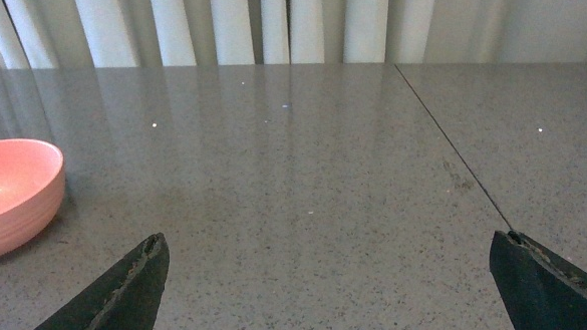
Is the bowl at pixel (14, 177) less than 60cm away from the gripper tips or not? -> yep
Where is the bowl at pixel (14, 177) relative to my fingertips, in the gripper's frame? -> left by 26.5cm, down by 13.8cm, forward by 23.5cm
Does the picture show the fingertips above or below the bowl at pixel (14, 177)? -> below
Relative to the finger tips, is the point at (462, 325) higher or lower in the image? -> lower
